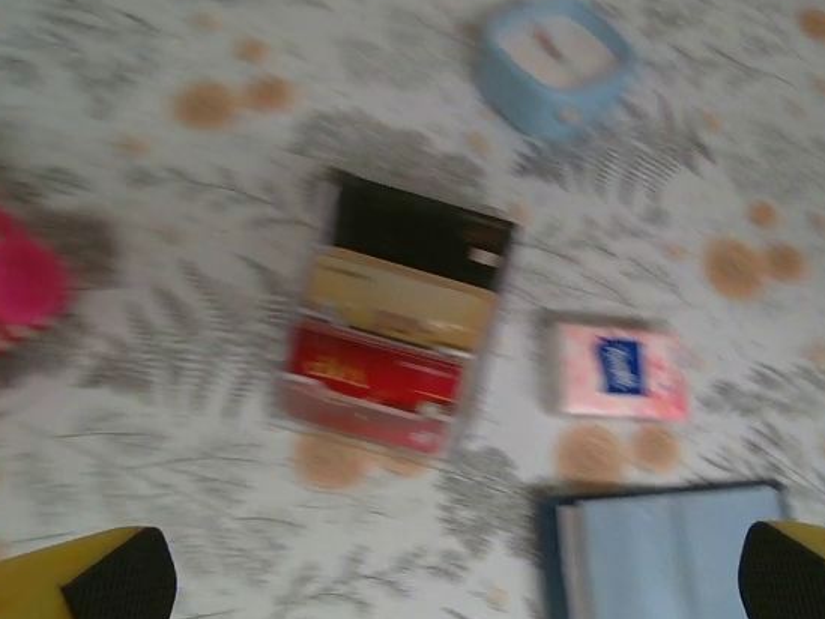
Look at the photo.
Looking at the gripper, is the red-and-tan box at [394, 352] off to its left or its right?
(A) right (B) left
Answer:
B
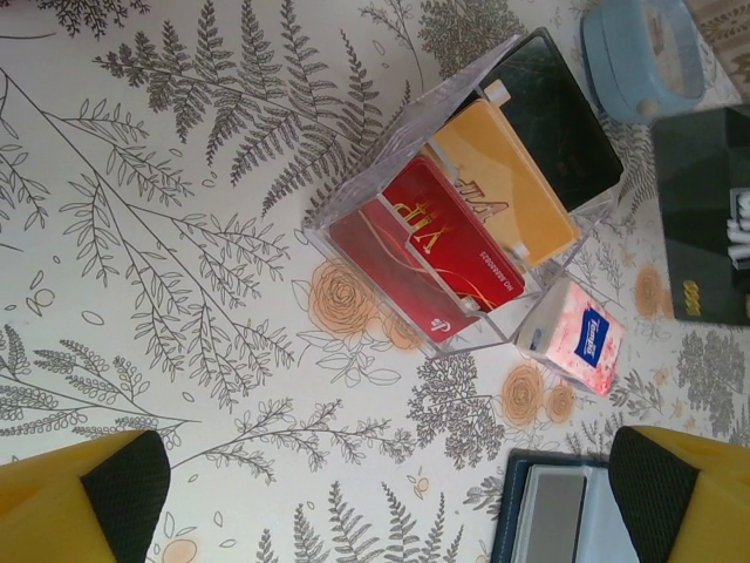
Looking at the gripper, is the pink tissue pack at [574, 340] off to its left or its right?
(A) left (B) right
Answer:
B
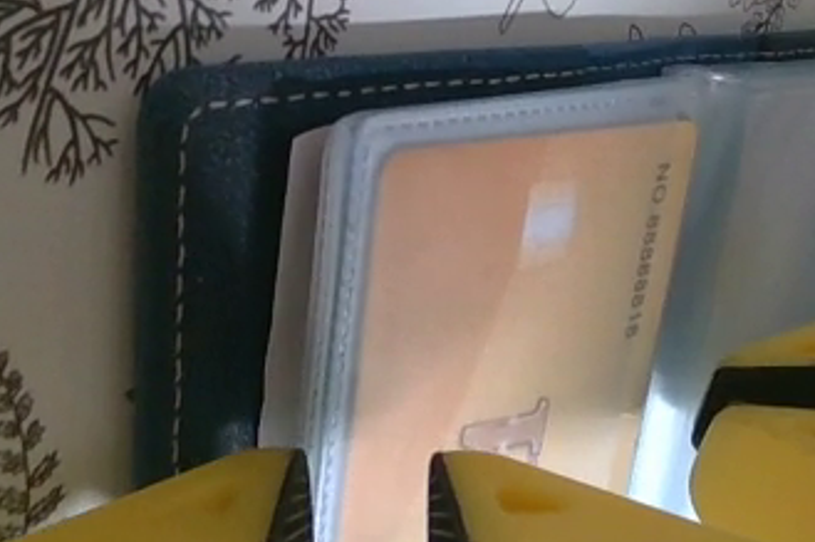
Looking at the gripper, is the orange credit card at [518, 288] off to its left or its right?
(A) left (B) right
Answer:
B
